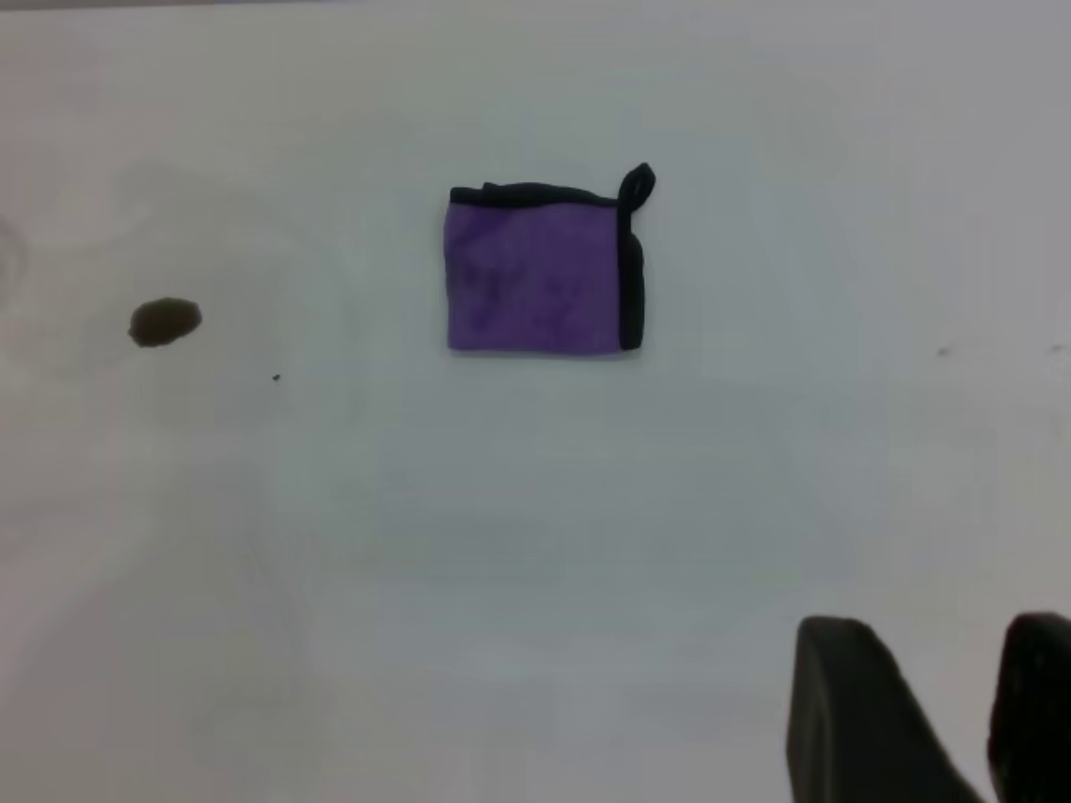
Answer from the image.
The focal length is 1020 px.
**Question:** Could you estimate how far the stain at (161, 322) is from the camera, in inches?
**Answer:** It's 23.8 inches away.

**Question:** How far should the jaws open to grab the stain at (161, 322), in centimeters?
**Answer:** 4.2 centimeters

